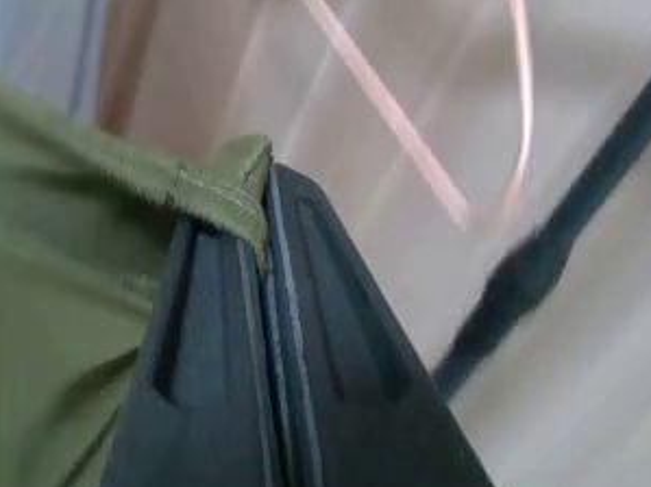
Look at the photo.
<question>Along the viewing direction, how far away is the spot at (414, 207), in metres? Round it. Just the number.</question>
<answer>0.70</answer>
<question>Quick sanity check: the spot at (551, 388) more than 0.33 m out from the camera? (Y/N)</question>
<answer>Y</answer>
<question>Need to know the nearer one: the spot at (560, 431) or the spot at (495, 116).</question>
<answer>spot at (495, 116)</answer>
<question>Using depth, how far is the spot at (586, 379) from the spot at (551, 388), in metres? Round it. Just the number.</question>
<answer>0.03</answer>
<question>I want to know how far the spot at (610, 427) is from the camera. I need it in metres. Round it. Just the number.</question>
<answer>0.79</answer>
<question>Quick one: depth of the spot at (436, 275), in metres? Round it. Just the number.</question>
<answer>0.73</answer>
<question>Estimate how far from the lens the spot at (586, 379) is. I need it in metres. Round it. Just the number.</question>
<answer>0.77</answer>
<question>How long would a straight line from the spot at (414, 207) to the spot at (560, 431) be, in metres? Round it. Just the number.</question>
<answer>0.31</answer>
